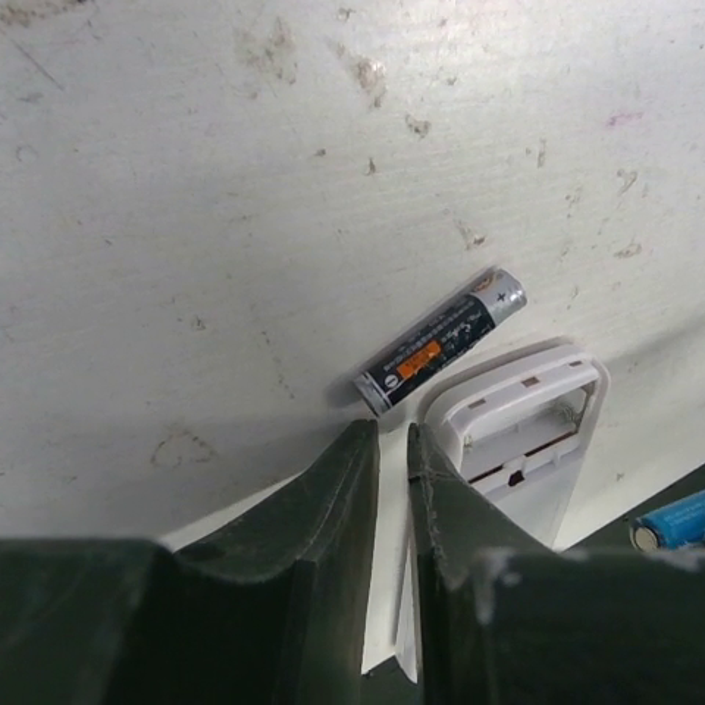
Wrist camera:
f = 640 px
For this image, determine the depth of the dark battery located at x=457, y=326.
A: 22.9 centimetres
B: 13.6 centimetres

B: 13.6 centimetres

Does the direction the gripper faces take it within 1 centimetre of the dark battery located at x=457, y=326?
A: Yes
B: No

B: No

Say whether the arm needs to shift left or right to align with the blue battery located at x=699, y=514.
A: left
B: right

B: right

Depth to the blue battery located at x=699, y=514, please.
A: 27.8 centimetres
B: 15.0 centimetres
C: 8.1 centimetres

B: 15.0 centimetres

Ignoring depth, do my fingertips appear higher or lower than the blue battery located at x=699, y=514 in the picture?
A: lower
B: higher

B: higher

